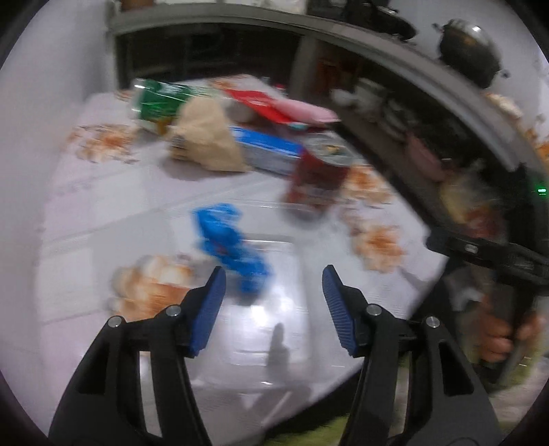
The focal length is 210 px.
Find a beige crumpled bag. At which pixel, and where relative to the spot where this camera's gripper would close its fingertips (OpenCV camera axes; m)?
[209,137], offset (-0.079, -0.133, 0.103)

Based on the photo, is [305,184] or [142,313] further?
[305,184]

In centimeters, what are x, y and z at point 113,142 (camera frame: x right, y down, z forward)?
(-29.6, -14.0, 28.3)

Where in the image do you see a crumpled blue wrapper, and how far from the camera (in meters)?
(230, 246), 0.161 meters

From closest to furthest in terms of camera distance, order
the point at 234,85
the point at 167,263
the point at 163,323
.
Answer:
the point at 163,323 < the point at 167,263 < the point at 234,85

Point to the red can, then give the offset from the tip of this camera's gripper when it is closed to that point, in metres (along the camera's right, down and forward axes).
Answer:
[318,178], offset (0.045, -0.076, 0.083)

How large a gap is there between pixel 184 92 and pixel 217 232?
26.4 centimetres

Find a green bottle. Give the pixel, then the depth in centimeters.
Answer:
(162, 101), 25.0 centimeters

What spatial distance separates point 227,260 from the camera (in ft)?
0.564

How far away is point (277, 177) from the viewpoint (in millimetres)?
305

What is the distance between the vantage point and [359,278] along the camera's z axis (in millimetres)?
229

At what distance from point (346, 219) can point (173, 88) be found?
335 millimetres

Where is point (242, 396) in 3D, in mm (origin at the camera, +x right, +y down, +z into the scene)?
(-28, 152, 131)

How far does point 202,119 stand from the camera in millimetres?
231

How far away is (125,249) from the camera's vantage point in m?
0.186

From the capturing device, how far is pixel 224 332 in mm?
166

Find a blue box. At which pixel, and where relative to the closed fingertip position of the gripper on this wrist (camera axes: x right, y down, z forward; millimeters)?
(267, 150), offset (-11, -128, 148)

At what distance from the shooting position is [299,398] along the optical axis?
0.450ft

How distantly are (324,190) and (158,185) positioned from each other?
0.213m

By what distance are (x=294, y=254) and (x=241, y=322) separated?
3.77 inches

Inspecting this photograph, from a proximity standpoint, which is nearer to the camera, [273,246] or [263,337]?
[263,337]

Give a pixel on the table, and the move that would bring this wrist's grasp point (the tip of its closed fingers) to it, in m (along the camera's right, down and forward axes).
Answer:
(136, 205), offset (-0.173, -0.051, 0.093)

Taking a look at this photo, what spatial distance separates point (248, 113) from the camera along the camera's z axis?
36.1 cm
